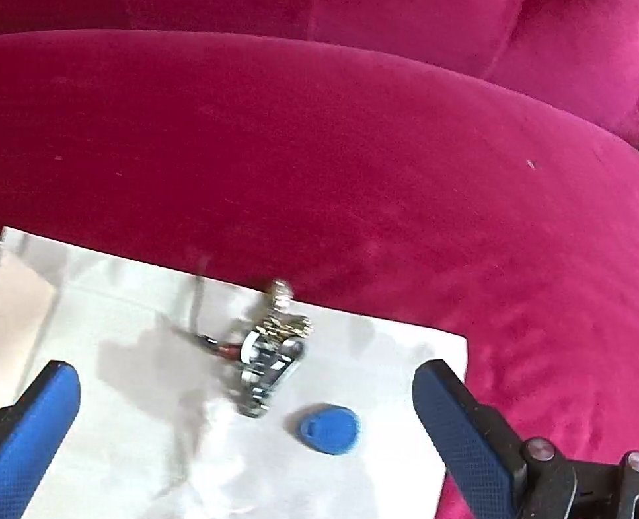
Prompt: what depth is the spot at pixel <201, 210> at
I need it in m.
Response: 0.234 m

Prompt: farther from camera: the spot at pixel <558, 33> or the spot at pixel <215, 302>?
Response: the spot at pixel <558, 33>

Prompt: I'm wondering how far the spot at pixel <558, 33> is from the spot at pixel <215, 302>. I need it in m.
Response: 0.374 m

